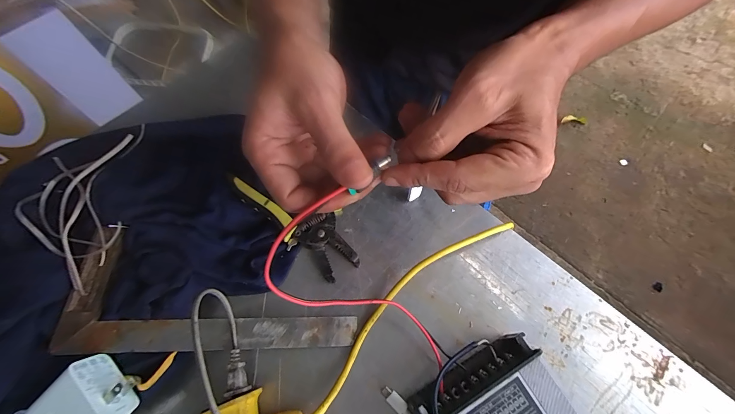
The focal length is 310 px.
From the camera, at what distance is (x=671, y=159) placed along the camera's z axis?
136.0 centimetres

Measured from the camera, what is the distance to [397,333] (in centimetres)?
29.6

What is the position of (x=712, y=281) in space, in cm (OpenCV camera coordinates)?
(125.0, 26.9, 112.3)

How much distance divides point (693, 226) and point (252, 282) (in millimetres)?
1647

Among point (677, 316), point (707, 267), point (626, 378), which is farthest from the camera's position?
point (707, 267)

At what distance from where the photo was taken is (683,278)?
112.0 cm

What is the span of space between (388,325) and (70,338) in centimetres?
26.9

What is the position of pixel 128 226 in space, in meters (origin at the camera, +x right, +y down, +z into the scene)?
(-0.226, 0.019, 0.294)

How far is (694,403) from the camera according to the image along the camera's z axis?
283 mm

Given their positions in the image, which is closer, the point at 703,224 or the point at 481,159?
the point at 481,159

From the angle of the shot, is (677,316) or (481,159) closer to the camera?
(481,159)

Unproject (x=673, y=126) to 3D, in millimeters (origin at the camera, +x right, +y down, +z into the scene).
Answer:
(1424, -373, 1446)

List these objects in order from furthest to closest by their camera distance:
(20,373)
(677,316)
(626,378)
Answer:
1. (677,316)
2. (626,378)
3. (20,373)

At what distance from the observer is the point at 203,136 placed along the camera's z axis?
0.350 metres

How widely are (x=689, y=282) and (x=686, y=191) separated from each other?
1.314 feet

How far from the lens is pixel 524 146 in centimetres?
16.7

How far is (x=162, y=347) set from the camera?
0.264 m

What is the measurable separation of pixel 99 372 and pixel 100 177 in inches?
6.88

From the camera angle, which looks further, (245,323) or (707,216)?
(707,216)

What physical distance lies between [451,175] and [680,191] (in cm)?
165.9

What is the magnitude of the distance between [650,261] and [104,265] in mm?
1552

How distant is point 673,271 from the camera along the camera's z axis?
3.701 feet

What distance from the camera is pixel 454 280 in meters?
0.320
